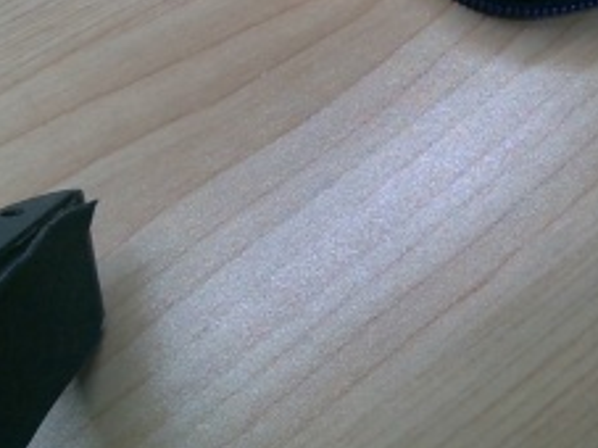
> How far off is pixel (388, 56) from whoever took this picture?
about 5 inches
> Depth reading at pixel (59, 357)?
about 3 inches
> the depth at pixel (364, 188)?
about 4 inches
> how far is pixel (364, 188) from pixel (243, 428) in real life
about 2 inches
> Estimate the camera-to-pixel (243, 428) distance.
about 4 inches
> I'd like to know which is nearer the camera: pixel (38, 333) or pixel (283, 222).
pixel (38, 333)
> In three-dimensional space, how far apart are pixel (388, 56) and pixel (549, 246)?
about 2 inches
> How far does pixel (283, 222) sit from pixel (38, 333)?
about 2 inches
